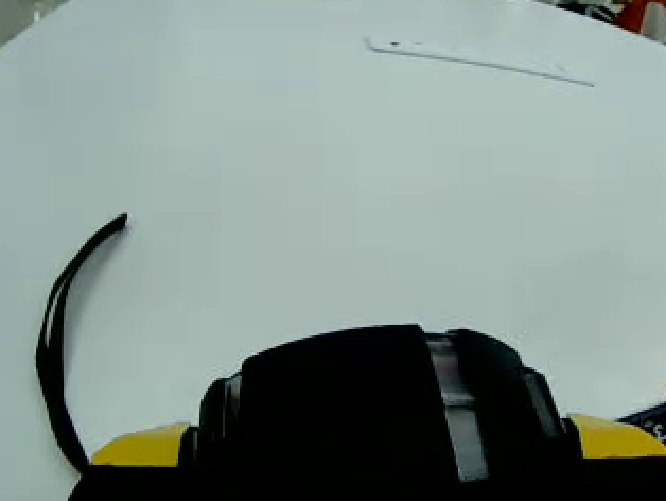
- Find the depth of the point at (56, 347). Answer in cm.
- I'd say 15.6 cm.
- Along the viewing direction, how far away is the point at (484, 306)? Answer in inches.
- Around 7.9 in.
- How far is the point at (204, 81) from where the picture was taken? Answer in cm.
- The point at (204, 81) sits about 34.3 cm away.
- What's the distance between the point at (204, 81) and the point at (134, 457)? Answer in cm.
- Roughly 32.0 cm in a straight line.
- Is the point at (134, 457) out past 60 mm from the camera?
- yes
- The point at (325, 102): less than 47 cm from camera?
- yes
